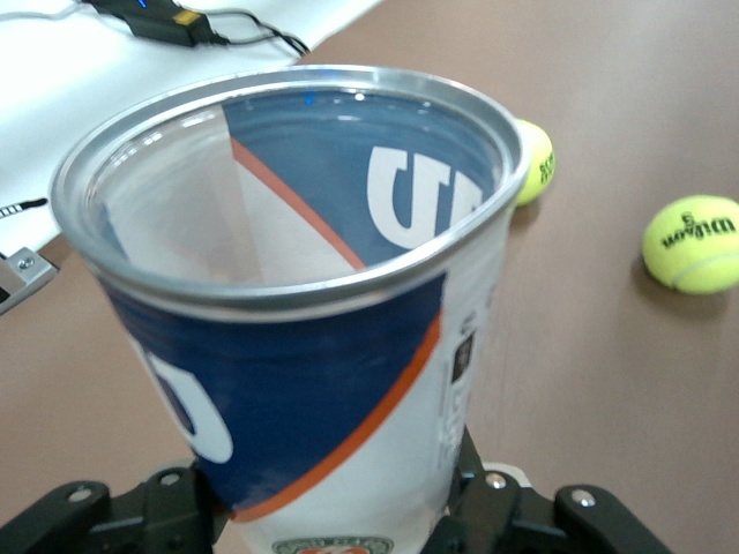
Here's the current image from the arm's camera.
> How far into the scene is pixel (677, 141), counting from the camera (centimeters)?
42.2 cm
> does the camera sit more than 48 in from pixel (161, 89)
No
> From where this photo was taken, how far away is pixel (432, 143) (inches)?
4.4 in
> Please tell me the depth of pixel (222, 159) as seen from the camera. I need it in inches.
4.6 in
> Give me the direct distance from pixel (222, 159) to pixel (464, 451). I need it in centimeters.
10.6 cm
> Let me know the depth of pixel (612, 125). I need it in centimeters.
43.9 cm
